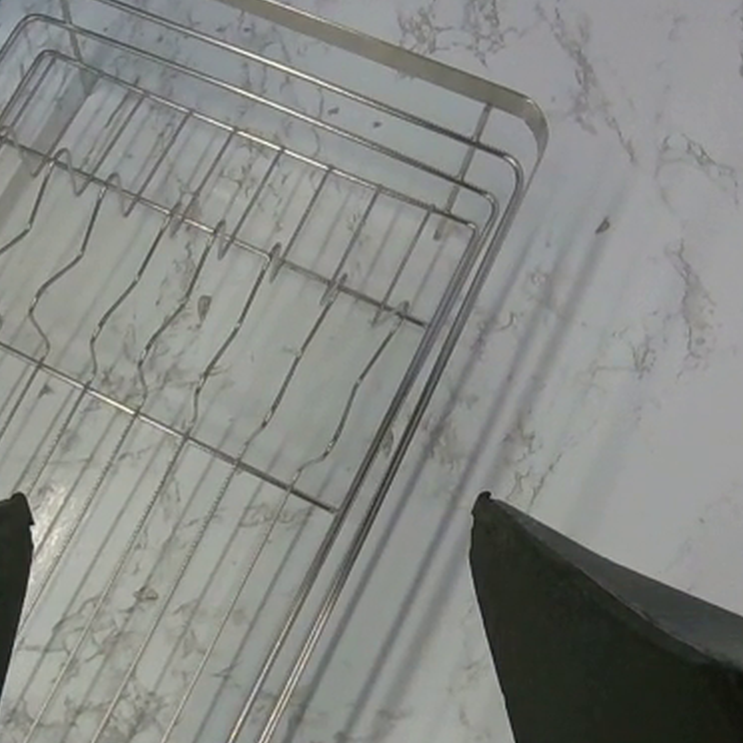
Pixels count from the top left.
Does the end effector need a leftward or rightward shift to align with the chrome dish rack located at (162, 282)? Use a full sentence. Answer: The chrome dish rack located at (162, 282) is positioned to the gripper's left.
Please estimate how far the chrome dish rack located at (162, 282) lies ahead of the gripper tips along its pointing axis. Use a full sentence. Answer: The remaining forward travel before the fingers are even with the chrome dish rack located at (162, 282) is 27 cm.
